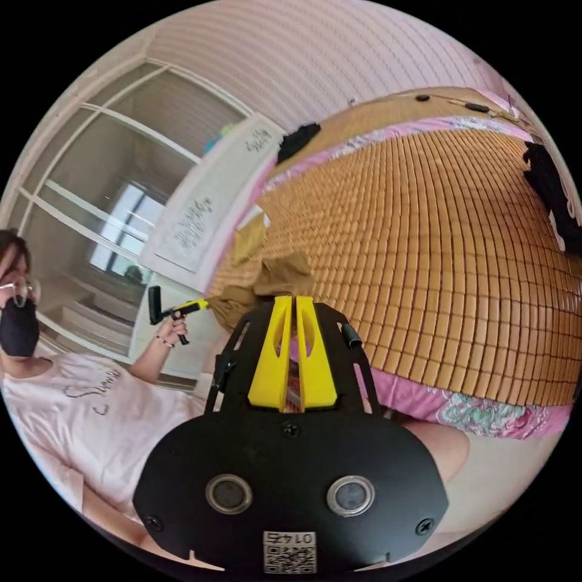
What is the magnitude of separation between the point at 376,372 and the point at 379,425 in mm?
235

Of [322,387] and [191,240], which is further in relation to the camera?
[191,240]

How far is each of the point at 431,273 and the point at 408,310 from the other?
0.08 meters

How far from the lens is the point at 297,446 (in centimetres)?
3.8

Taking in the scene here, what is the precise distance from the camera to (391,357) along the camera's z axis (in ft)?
0.75

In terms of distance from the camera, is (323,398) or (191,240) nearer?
(323,398)

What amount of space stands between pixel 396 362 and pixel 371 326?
0.07 metres

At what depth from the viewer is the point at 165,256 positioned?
1.00 meters

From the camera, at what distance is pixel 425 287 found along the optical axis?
0.23 meters

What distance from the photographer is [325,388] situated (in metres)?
0.06

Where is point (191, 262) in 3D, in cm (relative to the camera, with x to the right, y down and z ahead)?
(-77.7, -25.2, 115.8)

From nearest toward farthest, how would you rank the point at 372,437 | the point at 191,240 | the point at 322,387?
the point at 372,437, the point at 322,387, the point at 191,240

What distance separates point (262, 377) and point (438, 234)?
360 mm

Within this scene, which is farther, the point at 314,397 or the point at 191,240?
the point at 191,240

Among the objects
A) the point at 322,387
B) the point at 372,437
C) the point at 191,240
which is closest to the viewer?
the point at 372,437

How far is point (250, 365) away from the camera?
0.07 m

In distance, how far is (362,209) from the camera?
385 mm

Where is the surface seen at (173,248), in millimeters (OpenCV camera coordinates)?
(-872, -340, 1028)

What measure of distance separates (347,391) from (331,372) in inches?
0.43

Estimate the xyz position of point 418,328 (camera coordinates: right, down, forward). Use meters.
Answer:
(0.195, 0.052, 0.217)

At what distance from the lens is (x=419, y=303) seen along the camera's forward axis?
22.8 centimetres

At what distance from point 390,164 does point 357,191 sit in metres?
0.14

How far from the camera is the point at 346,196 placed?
443 mm
